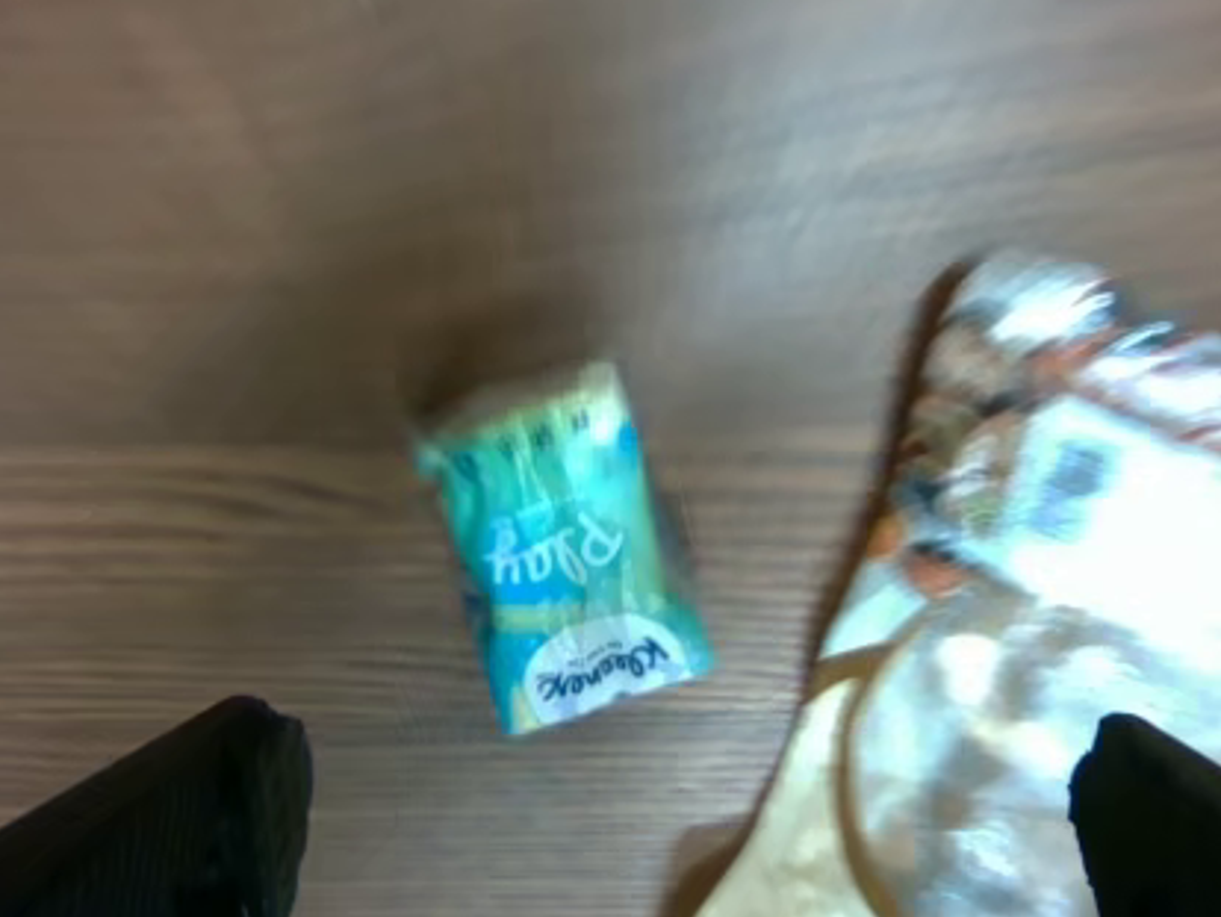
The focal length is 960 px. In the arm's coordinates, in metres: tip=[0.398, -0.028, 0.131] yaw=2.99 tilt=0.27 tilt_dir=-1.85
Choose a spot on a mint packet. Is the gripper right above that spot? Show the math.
Mint packet: pixel (532, 461)
Where the gripper would land: (658, 450)
Gap right in the picture ≈ -0.026 m
Gap up in the picture ≈ 0.005 m
Picture right, in the arm's axes = (cos(yaw), sin(yaw)) = (cos(2.99), sin(2.99)) = (-0.989, 0.151)
Picture up, in the arm's axes = (-sin(yaw), cos(yaw)) = (-0.151, -0.989)
Move = gap right × picture right + gap up × picture up = -0.026 × (-0.989, 0.151) + 0.005 × (-0.151, -0.989) = (0.025, -0.009) m
Target = tip + move = (0.398, -0.028) + (0.025, -0.009) = (0.423, -0.037) m
Length of the move = √(0.025² + (-0.009)²) = 0.027 m
Lined up (within 0.02 m)? 0.027 ≥ 0.02, so no
